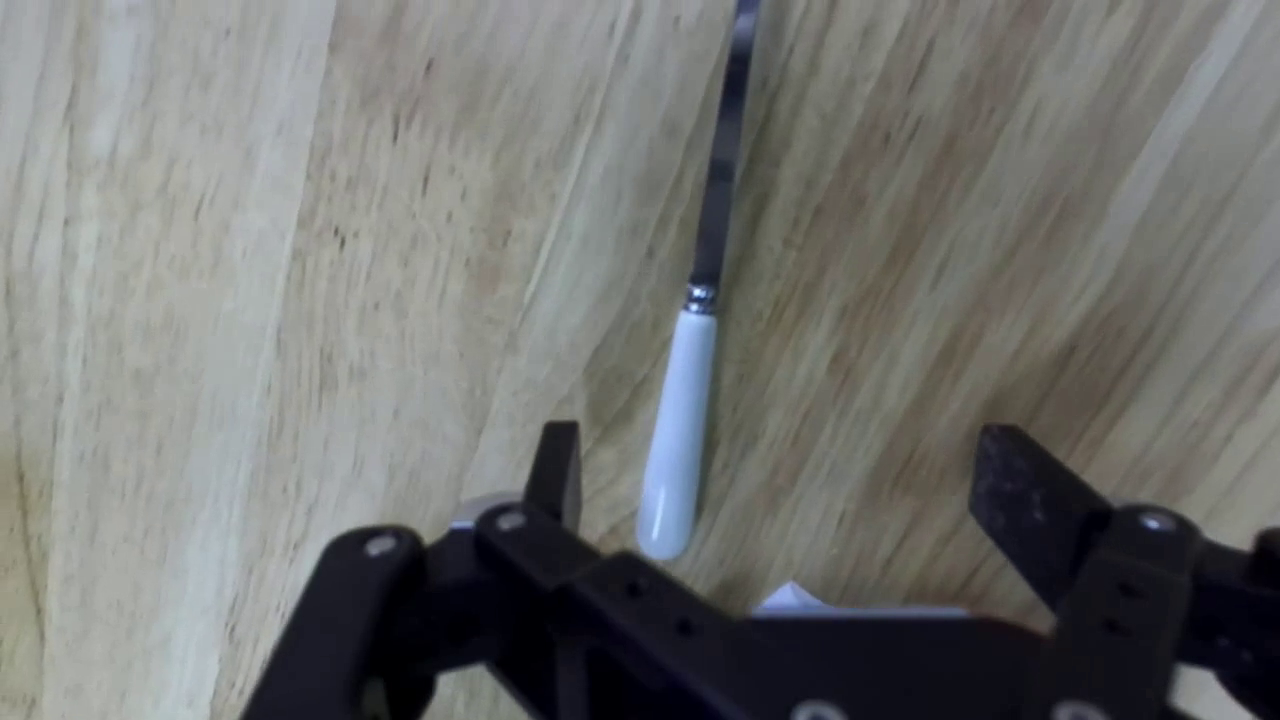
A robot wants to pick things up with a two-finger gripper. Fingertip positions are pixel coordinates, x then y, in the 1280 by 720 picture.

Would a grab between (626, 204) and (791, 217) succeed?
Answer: No

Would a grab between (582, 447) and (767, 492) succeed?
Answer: Yes

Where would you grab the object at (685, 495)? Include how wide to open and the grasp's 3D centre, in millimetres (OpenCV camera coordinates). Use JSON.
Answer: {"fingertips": [[612, 368], [762, 386]], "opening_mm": 34, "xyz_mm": [10, 3, 162]}

